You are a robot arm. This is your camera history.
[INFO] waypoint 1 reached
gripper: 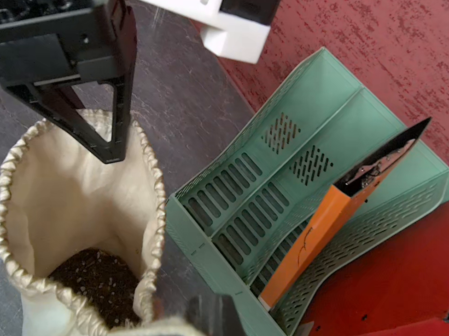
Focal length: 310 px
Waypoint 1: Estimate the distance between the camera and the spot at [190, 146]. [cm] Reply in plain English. 63 cm from the camera.
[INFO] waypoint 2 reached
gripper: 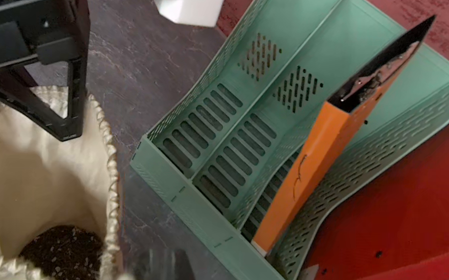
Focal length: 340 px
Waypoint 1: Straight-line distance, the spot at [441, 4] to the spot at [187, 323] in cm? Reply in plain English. Roughly 54 cm.
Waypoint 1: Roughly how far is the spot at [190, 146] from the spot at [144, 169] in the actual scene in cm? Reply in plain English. Roughly 42 cm.
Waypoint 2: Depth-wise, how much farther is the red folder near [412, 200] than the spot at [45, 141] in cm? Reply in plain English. 18 cm, approximately.
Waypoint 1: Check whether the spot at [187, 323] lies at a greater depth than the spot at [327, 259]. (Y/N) N.
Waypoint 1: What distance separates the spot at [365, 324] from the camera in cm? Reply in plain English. The camera is 36 cm from the spot at [365, 324].
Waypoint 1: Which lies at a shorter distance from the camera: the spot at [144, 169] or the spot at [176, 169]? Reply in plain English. The closer one is the spot at [144, 169].
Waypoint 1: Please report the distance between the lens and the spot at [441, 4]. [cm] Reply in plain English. Somewhere near 44 cm.
